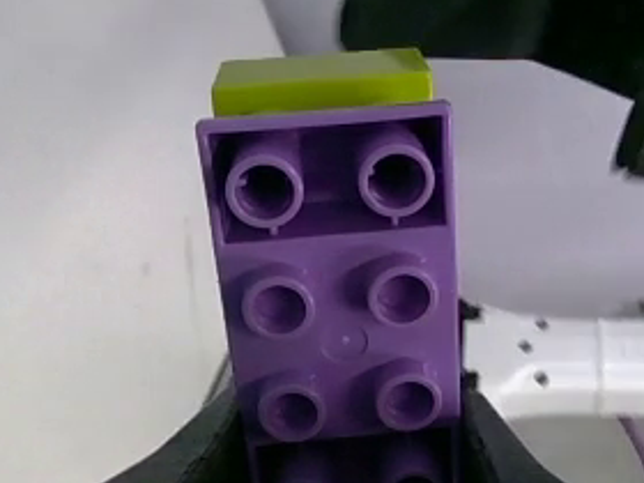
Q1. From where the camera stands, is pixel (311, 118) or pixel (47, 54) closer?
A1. pixel (311, 118)

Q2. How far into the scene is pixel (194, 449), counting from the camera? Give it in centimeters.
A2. 11.4

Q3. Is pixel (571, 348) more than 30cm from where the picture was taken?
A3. yep

